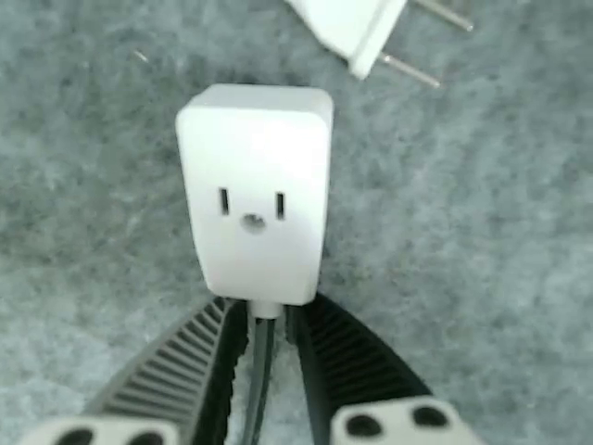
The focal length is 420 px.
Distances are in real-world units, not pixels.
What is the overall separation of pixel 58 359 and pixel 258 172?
0.359 ft

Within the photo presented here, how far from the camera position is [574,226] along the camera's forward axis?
0.12 meters

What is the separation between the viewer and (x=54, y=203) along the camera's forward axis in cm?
12.5

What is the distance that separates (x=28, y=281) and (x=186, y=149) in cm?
8.5

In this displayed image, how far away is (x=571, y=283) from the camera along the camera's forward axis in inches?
4.92

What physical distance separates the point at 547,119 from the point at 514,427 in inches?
4.15

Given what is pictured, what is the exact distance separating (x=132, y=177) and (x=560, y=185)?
119 millimetres

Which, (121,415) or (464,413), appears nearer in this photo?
(121,415)

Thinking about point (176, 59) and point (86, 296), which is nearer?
point (176, 59)

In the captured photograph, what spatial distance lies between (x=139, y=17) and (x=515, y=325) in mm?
139

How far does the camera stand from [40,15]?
0.11 metres

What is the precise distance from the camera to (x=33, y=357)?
14.5 cm

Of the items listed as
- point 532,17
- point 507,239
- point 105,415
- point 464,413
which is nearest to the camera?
point 105,415

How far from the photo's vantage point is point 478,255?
12.3 centimetres

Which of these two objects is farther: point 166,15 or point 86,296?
point 86,296

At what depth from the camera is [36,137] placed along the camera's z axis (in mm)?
118

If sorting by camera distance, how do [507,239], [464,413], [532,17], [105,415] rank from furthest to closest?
[464,413], [507,239], [532,17], [105,415]

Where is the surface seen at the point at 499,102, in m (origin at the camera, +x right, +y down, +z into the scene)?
(0.053, -0.031, 0.108)

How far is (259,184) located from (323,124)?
0.02 metres

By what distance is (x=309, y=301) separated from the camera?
0.11m

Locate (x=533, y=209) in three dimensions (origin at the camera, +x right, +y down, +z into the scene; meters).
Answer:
(0.067, -0.004, 0.118)

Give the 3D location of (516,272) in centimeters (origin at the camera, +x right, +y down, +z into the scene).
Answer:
(6.6, 1.4, 12.5)

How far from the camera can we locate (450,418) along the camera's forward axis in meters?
0.07
